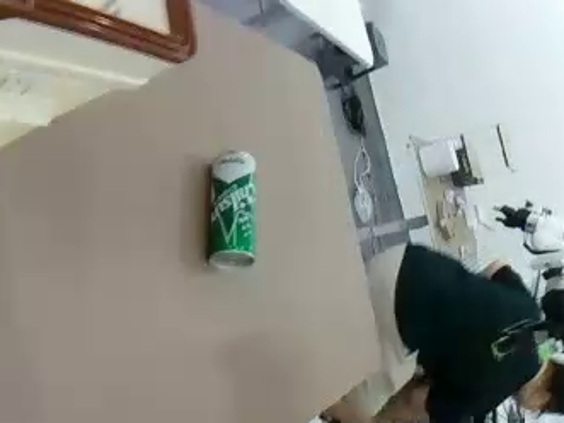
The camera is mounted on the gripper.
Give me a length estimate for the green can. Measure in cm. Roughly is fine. Roughly 13 cm.
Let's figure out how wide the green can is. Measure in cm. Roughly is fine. Roughly 5 cm.
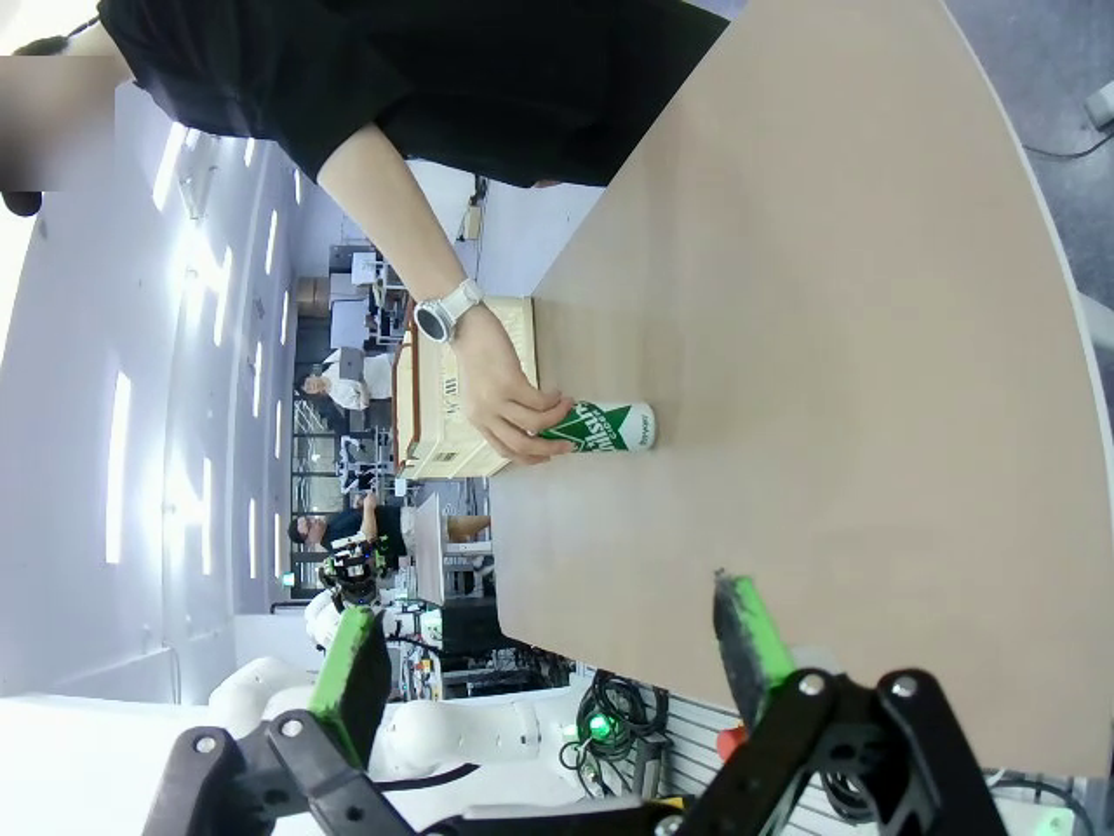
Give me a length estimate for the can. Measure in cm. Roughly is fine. Roughly 11 cm.
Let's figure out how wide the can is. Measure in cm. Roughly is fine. Roughly 5 cm.
